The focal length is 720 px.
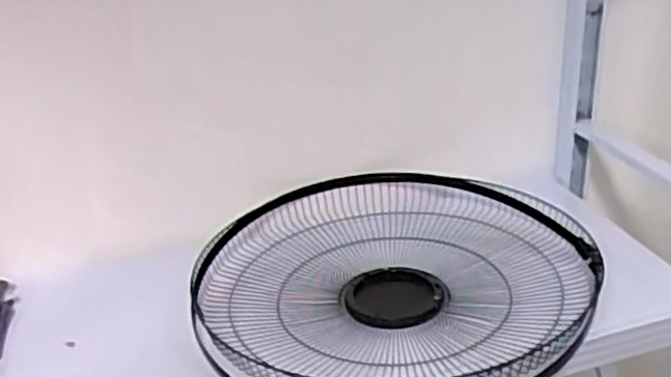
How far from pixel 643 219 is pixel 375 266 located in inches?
23.47

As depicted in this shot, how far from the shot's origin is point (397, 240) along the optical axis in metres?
1.062

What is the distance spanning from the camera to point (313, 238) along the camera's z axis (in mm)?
1086

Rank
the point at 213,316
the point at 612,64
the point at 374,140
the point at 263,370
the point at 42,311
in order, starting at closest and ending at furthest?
the point at 263,370 → the point at 213,316 → the point at 42,311 → the point at 612,64 → the point at 374,140

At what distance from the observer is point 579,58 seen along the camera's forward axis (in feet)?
4.055

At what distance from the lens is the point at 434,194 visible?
1179mm

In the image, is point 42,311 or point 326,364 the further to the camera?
point 42,311

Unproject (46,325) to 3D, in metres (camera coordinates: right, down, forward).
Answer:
(-0.422, 0.203, 1.044)

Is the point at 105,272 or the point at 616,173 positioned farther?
the point at 616,173

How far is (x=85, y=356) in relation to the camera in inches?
41.41

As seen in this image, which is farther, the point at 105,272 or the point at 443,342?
the point at 105,272

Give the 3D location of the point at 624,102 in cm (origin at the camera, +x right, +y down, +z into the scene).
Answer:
(49.0, -14.3, 122.1)

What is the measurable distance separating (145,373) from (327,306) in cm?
33.7

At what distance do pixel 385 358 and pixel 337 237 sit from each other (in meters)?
0.307

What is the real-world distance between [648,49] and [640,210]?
0.938 feet

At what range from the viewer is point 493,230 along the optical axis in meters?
1.085

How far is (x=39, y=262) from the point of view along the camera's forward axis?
103.4cm

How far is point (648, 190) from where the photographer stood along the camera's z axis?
1218mm

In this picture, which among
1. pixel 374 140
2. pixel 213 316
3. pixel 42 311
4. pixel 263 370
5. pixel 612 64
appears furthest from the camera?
pixel 374 140

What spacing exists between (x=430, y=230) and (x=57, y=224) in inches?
21.61

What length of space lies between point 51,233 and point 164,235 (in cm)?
15.9

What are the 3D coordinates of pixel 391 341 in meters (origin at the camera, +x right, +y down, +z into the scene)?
(0.068, 0.185, 0.847)

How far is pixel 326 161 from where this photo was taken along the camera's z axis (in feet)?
4.588
